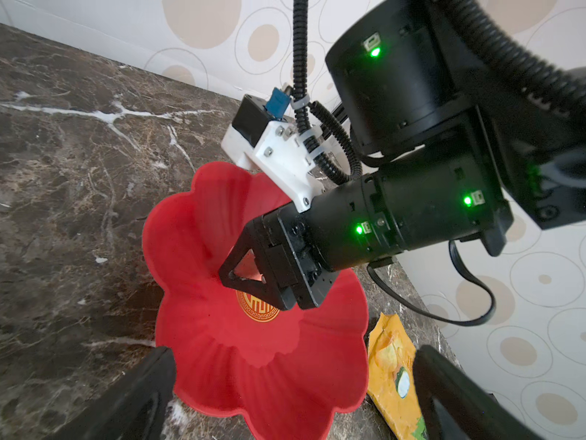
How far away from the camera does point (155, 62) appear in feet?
1.134

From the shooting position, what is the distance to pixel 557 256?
476 millimetres

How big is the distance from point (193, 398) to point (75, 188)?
18.3 cm

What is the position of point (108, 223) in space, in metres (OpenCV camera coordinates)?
(-0.156, 0.002, 0.208)

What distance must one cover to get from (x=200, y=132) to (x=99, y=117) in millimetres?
115

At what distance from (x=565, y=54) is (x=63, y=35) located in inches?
30.17

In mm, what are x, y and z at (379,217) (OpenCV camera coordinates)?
(52, -1, 150)

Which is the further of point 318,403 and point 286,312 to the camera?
point 286,312

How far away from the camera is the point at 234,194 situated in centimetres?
27.7

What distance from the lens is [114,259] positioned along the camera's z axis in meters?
0.197

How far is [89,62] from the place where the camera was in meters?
0.276

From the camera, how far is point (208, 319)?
219 mm

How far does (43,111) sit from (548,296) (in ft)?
2.669

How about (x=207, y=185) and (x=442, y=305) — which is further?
(x=442, y=305)

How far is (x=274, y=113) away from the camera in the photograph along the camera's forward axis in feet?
0.613

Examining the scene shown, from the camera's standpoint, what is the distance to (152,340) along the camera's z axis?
18.7 centimetres

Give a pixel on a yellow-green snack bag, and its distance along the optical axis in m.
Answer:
(389,366), 0.328 m

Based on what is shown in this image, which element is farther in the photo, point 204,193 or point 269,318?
point 269,318
